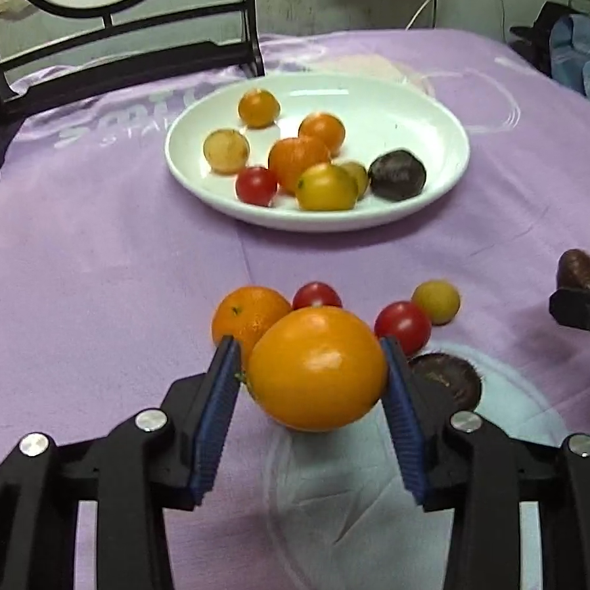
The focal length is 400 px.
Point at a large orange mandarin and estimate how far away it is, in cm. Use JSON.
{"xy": [315, 368], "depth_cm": 9.6}
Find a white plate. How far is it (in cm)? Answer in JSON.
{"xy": [385, 116], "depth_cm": 39.0}
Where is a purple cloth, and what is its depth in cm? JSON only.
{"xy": [45, 294], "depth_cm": 23.4}
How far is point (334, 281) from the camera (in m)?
0.246
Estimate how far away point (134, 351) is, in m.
0.209
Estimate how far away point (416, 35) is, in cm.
57.8
